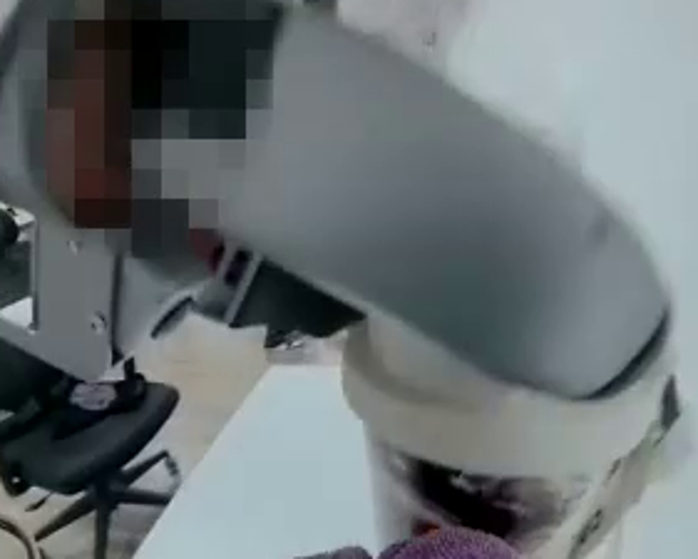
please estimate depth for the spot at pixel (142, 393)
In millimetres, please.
1129 mm.
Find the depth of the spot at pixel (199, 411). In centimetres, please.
185.3 cm.
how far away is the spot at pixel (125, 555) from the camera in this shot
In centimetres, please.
99.0 cm.
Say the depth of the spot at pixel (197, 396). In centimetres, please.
201.1 cm.
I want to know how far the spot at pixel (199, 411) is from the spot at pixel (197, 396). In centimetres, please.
17.6 cm.
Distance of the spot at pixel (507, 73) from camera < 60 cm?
No.
